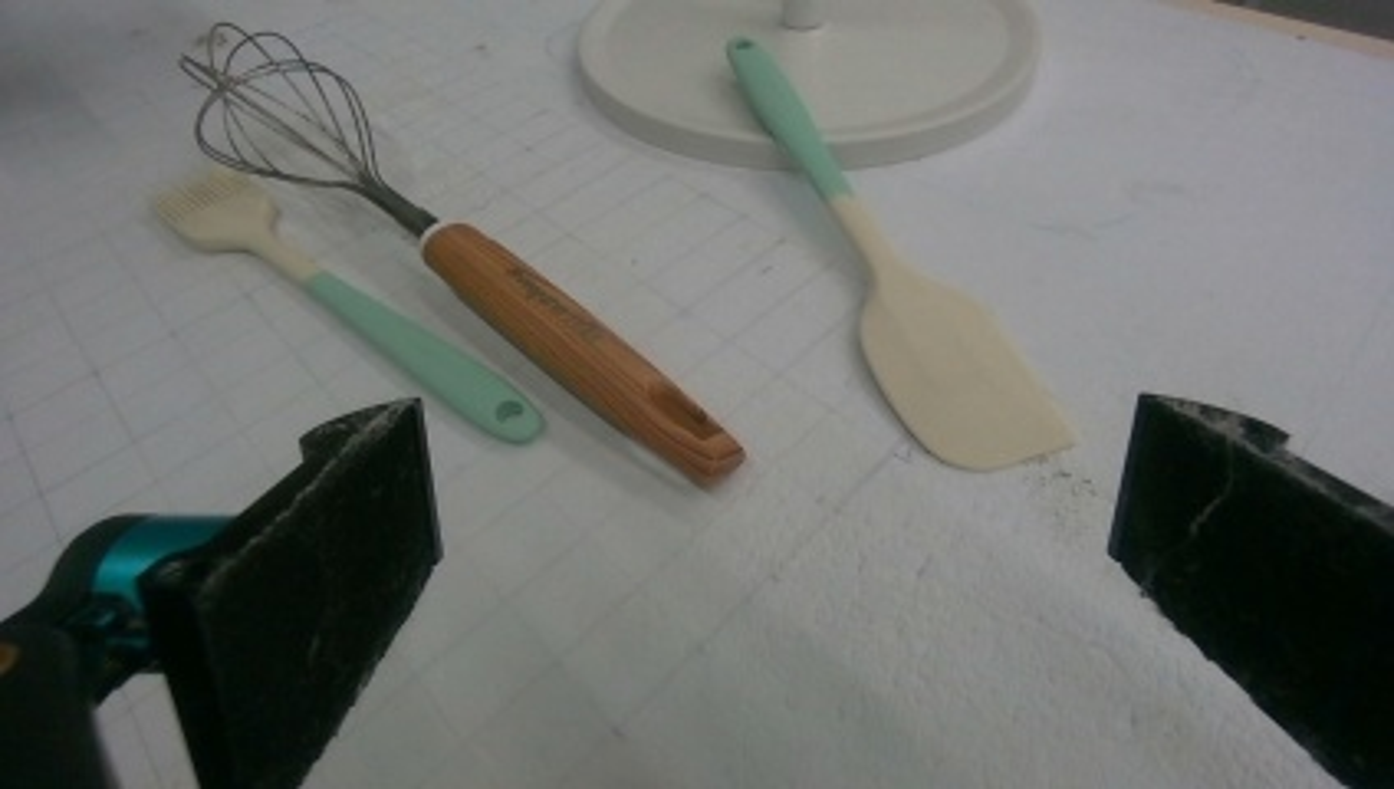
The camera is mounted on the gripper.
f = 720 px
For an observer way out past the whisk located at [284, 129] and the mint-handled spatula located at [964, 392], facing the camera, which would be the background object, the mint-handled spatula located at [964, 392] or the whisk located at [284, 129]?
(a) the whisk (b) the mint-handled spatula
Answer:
b
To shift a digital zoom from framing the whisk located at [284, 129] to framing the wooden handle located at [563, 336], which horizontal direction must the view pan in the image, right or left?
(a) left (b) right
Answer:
b
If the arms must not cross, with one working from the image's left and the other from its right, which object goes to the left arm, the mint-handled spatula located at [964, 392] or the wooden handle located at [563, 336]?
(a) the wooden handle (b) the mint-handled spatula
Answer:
a
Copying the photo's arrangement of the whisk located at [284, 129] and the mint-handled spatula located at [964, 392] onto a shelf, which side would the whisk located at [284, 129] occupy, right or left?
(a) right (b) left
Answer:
b
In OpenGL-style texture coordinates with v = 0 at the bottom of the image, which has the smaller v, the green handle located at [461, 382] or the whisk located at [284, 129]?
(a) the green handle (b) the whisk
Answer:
a
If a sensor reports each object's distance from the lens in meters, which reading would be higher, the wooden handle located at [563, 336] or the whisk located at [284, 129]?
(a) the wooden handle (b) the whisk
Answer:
b
